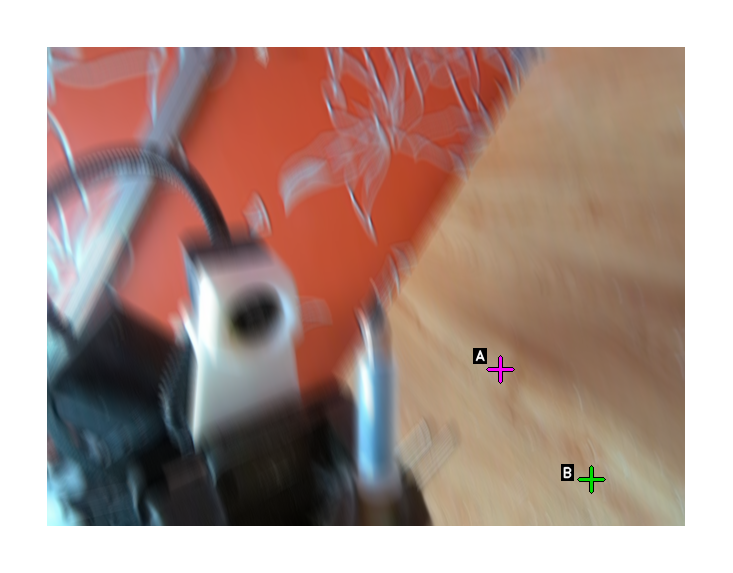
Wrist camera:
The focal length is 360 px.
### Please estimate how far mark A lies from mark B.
~12.9 cm

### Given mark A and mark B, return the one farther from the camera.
Mark A

